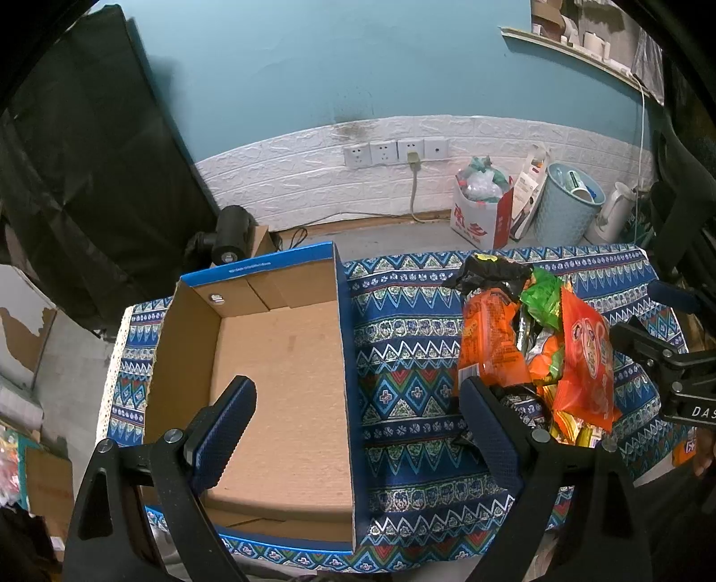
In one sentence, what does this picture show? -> Robot grippers reach over a table with a patterned blue cloth, an open box on the left and a pile of colourful snack bags on the right.
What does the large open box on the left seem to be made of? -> Brown corrugated cardboard
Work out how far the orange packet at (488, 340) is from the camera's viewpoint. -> The camera is 10.3 in from the orange packet at (488, 340).
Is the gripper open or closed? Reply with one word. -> Open
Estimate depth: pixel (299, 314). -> It's 15.4 in away.
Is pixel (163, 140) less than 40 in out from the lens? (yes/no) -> yes
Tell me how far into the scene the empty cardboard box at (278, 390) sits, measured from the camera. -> Maybe 13.2 in.
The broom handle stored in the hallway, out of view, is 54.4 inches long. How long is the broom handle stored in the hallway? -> The broom handle is 54.4 inches long.
